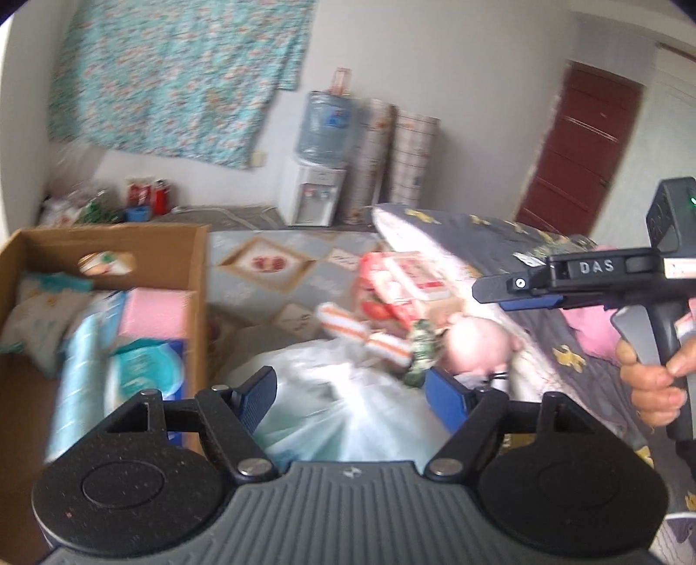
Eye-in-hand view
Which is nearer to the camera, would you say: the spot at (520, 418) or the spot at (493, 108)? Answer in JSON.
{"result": "spot at (520, 418)"}
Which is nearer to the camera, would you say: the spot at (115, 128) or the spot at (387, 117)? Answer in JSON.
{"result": "spot at (115, 128)"}
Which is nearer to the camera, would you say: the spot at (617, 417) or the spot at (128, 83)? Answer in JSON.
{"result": "spot at (617, 417)"}
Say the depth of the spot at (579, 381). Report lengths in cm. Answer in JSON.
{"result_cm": 43}
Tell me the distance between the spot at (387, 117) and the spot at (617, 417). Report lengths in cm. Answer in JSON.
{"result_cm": 175}
